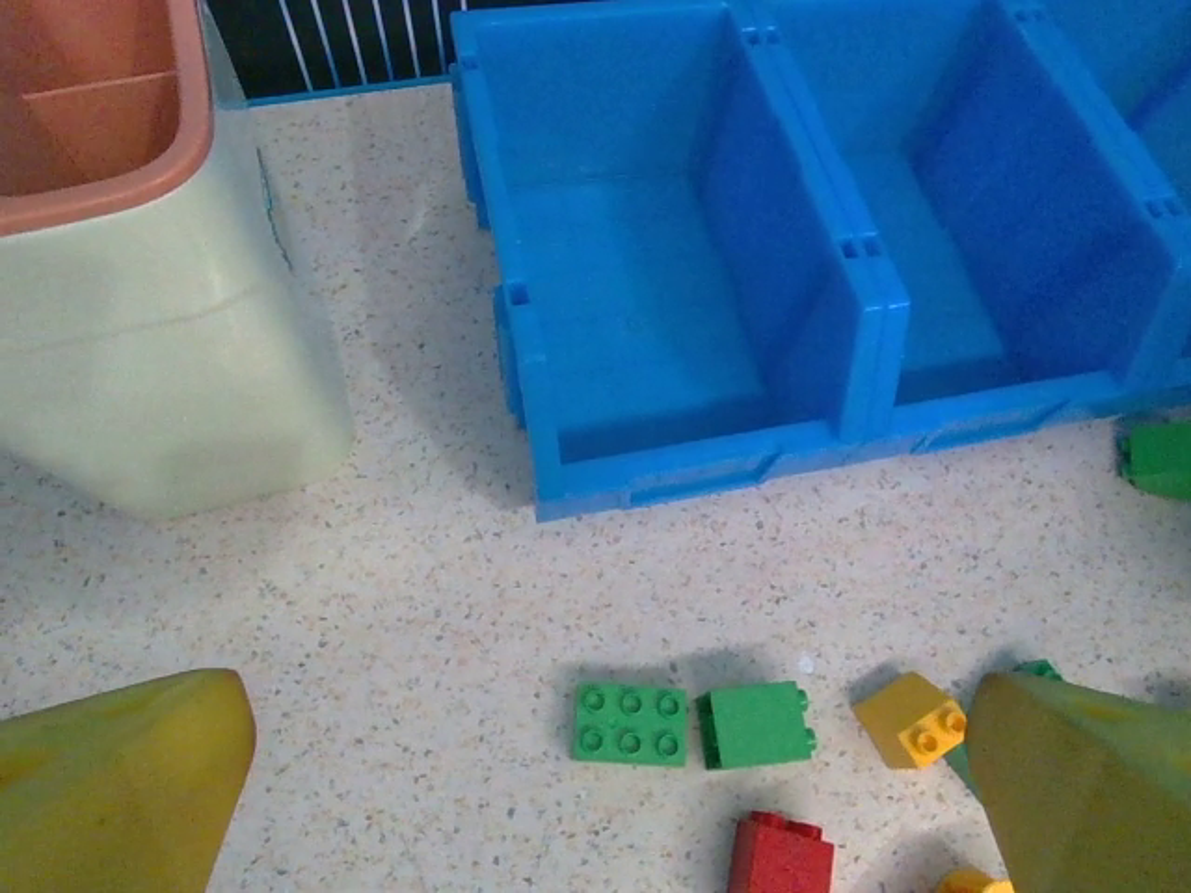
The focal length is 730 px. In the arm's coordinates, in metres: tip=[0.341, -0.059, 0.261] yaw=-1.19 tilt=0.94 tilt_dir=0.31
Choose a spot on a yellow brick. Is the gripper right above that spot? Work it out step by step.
Yellow brick: pixel (912, 720)
Where the gripper would land: (553, 777)
Offset right in the picture ≈ 0.152 m
Offset up in the picture ≈ 0.023 m
Picture right, in the arm's axes = (cos(yaw), sin(yaw)) = (cos(-1.19), sin(-1.19)) = (0.372, -0.928)
Picture up, in the arm's axes = (-sin(yaw), cos(yaw)) = (0.928, 0.372)
Move = offset right × picture right + offset up × picture up = 0.152 × (0.372, -0.928) + 0.023 × (0.928, 0.372) = (0.078, -0.133) m
Target = tip + move = (0.341, -0.059) + (0.078, -0.133) = (0.419, -0.192) m
Distance to move = √(0.078² + (-0.133)²) = 0.154 m
Lined up (within 0.02 m)? 0.154 ≥ 0.02, so no
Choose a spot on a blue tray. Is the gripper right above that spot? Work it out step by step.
Blue tray: pixel (808, 233)
Where the gripper would land: (553, 777)
Offset right in the picture ≈ 0.105 m
Offset up in the picture ≈ 0.225 m
Picture right, in the arm's axes = (cos(yaw), sin(yaw)) = (cos(-1.19), sin(-1.19)) = (0.372, -0.928)
Picture up, in the arm's axes = (-sin(yaw), cos(yaw)) = (0.928, 0.372)
Move = offset right × picture right + offset up × picture up = 0.105 × (0.372, -0.928) + 0.225 × (0.928, 0.372) = (0.248, -0.014) m
Target = tip + move = (0.341, -0.059) + (0.248, -0.014) = (0.589, -0.073) m
Distance to move = √(0.248² + (-0.014)²) = 0.248 m
Lined up (within 0.02 m)? 0.248 ≥ 0.02, so no
